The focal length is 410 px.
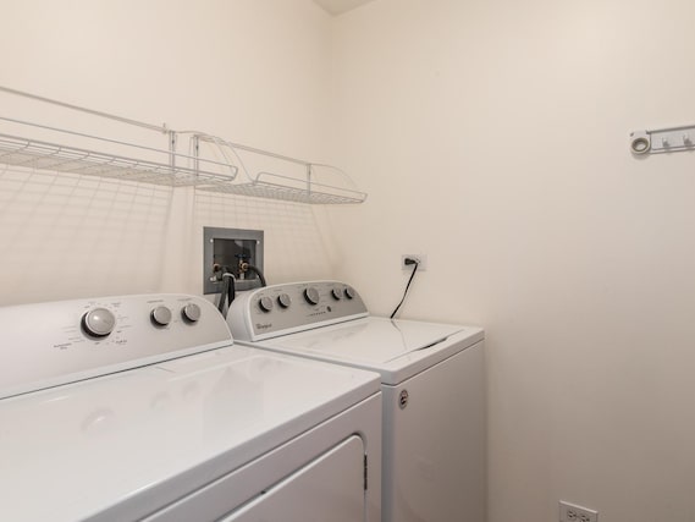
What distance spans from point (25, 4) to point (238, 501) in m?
1.29

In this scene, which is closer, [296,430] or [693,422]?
[296,430]

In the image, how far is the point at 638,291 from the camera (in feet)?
4.37

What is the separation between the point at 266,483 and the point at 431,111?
1570 mm

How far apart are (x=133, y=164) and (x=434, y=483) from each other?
4.06ft

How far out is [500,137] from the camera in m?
1.59

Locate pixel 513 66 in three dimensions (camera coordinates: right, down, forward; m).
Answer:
(0.64, -0.75, 1.56)

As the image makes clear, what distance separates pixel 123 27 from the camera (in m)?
1.25

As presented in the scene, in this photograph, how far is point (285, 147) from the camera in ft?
6.01

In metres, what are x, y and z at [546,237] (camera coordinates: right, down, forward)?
(0.74, -0.09, 1.49)

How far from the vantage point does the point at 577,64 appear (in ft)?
4.71

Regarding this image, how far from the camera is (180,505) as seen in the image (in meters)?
0.54

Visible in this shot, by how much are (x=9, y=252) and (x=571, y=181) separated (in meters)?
1.72

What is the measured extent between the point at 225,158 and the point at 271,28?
2.18 feet

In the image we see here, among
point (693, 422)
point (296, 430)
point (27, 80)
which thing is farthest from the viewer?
point (693, 422)

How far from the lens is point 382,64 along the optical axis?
1908mm

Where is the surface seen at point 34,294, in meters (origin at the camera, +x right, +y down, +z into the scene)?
(-0.81, 0.09, 1.07)

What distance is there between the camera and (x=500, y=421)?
1.58 metres

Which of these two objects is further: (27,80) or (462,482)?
(462,482)

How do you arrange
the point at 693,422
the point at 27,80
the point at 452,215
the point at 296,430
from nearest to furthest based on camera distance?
the point at 296,430 → the point at 27,80 → the point at 693,422 → the point at 452,215

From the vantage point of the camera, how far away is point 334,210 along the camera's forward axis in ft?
6.77

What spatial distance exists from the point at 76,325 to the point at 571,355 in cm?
153

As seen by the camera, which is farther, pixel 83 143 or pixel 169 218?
pixel 169 218
